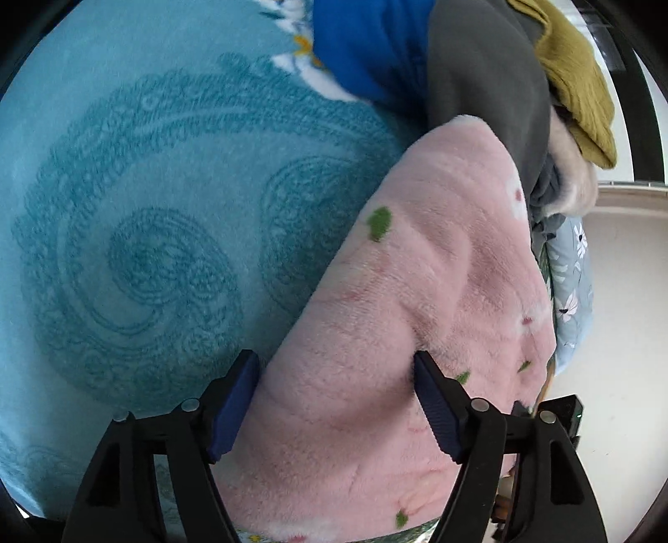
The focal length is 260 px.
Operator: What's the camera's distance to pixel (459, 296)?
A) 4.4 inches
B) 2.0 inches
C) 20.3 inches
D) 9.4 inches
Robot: A
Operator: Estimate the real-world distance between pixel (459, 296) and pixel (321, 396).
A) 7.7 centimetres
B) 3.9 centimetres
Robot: A
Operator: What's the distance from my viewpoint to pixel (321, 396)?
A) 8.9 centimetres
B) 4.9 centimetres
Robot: A
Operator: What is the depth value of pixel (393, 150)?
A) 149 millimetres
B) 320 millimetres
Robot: A
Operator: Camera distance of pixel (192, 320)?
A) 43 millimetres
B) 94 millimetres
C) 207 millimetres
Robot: B
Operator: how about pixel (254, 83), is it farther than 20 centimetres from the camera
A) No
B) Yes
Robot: A
